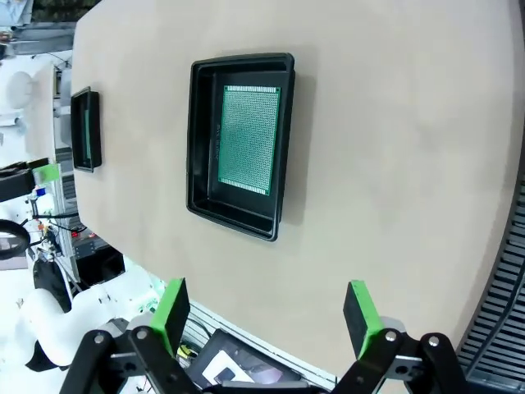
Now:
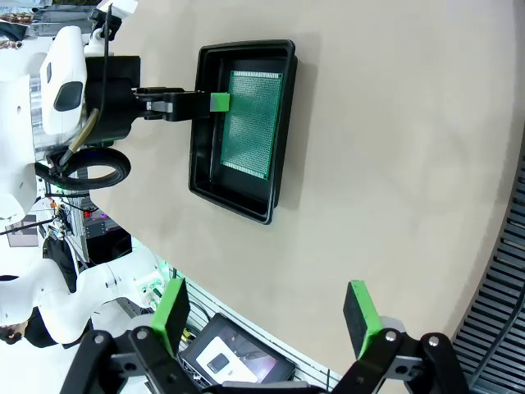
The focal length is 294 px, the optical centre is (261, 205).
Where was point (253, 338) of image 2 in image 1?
[256, 352]
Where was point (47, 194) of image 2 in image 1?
[34, 216]
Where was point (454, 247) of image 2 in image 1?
[460, 251]
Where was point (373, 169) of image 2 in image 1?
[378, 180]
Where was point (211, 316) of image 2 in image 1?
[211, 332]
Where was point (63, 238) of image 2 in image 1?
[53, 260]
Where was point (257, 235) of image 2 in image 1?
[260, 251]
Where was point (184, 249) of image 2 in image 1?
[184, 269]
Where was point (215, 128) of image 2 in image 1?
[211, 145]
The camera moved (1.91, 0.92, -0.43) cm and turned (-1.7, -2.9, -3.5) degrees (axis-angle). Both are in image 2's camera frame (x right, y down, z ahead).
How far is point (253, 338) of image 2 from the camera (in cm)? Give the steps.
Match in image 1: (256, 352)
Lens distortion: too large to triangulate
Estimated depth ≈ 62.7 cm
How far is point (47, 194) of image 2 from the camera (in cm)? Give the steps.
Match in image 1: (34, 216)
Lens distortion: too large to triangulate
Estimated depth ≈ 143.4 cm
